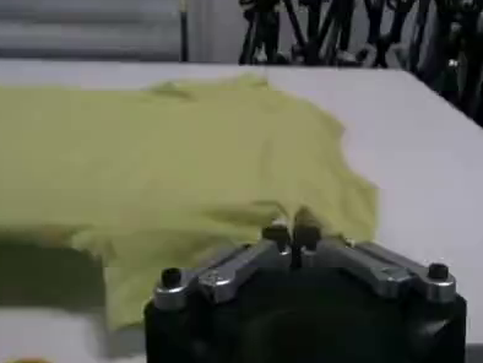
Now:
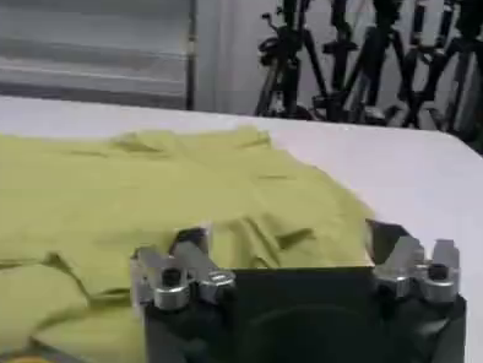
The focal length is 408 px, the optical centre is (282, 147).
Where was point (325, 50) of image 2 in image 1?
[300, 2]
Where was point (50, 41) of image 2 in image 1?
[39, 5]
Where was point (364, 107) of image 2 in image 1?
[338, 52]
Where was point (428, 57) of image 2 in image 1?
[393, 3]
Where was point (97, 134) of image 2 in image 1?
[134, 86]
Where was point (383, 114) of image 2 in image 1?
[354, 58]
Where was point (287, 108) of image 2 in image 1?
[269, 57]
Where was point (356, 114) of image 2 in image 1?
[330, 59]
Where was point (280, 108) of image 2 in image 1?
[262, 57]
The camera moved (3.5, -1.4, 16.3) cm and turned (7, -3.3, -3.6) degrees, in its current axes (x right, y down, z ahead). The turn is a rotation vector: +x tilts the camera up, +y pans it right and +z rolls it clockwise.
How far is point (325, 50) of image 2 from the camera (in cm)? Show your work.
Same point in image 1: (300, 2)
Lens distortion: small
Corrected for the turn = (300, 2) rotated by (-7, 3.3, 3.6) degrees = (330, 58)
Shift in y = 58 - 50 = 8 px, too small to triangulate
Depth ≈ 113.6 cm
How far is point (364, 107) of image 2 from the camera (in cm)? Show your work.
Same point in image 1: (338, 52)
Lens distortion: small
Corrected for the turn = (338, 52) rotated by (-7, 3.3, 3.6) degrees = (365, 107)
Shift in x = 365 - 364 = 1 px, too small to triangulate
Depth ≈ 125.2 cm
